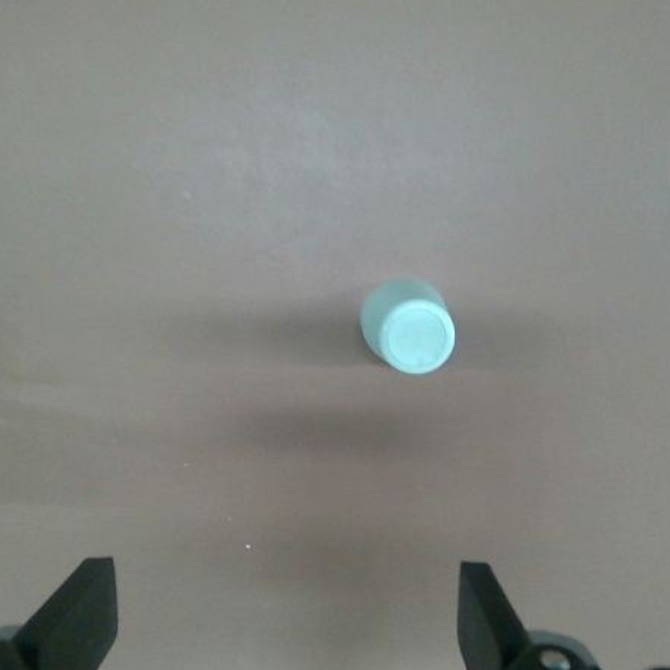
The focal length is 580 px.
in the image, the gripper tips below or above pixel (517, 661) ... Above
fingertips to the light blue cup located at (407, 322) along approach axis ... 27.1 centimeters
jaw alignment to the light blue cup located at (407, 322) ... Right by 6.8 centimeters, then up by 5.9 centimeters
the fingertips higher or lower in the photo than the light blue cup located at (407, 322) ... Lower
